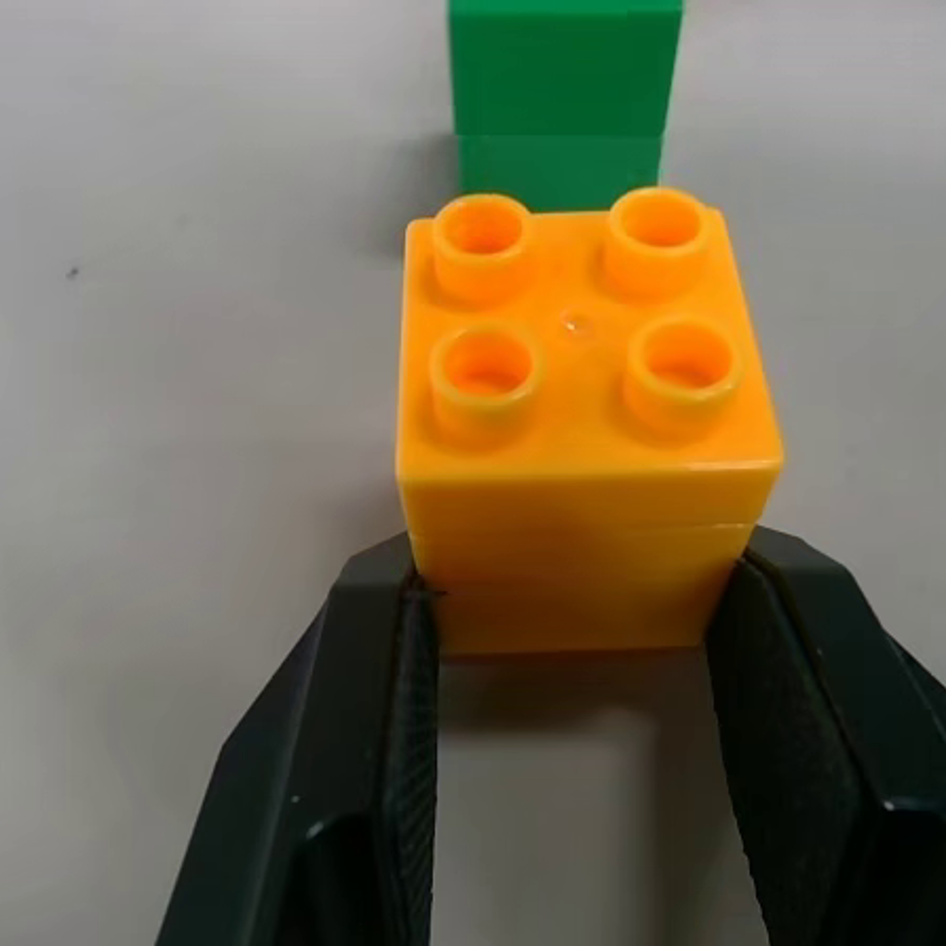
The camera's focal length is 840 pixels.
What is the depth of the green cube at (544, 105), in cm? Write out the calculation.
Physical span ≈ 3.1 cm
Edge pixels: (452, 105), (668, 105)
Apparent span = 668 - 452 = 216 px
Depth = focal length · physical span / apparent span = 840 · 3.1 / 216 = 12.1 cm
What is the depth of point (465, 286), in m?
0.082
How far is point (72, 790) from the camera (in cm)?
8.6
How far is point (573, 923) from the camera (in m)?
0.078
